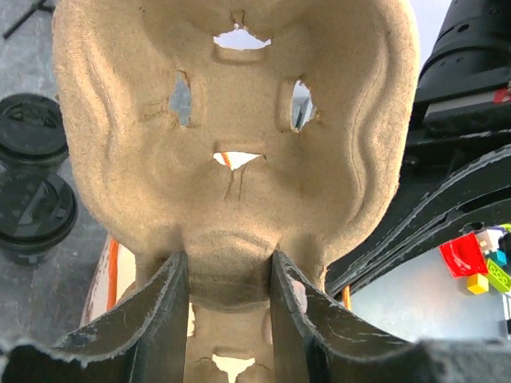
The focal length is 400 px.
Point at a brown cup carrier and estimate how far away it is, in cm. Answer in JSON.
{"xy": [300, 203], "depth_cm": 14.4}
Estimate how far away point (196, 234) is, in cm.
14.0
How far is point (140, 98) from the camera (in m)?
0.133
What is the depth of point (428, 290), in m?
0.700
